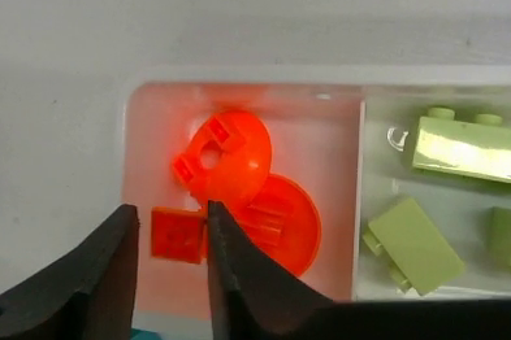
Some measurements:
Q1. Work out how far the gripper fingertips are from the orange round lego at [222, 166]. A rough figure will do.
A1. About 71 millimeters

